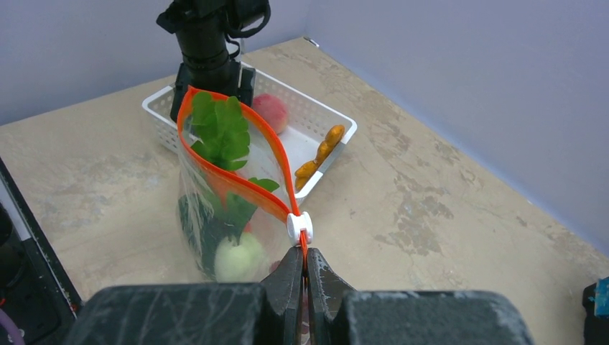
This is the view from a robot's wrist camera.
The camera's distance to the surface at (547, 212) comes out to 24.8 in.
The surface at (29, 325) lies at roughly 13.3 in from the camera.
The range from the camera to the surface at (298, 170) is 20.0 in.
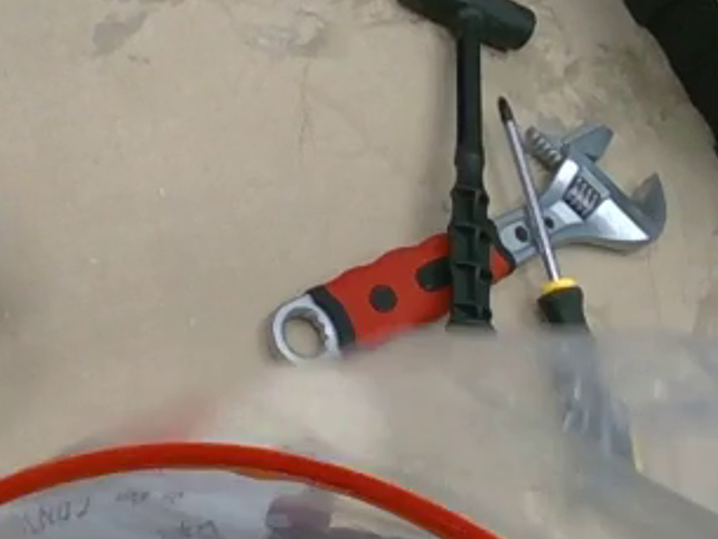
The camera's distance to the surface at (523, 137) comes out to 21.4 in.
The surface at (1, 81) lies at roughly 15.9 in from the camera.
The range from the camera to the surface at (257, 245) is 17.2 in.
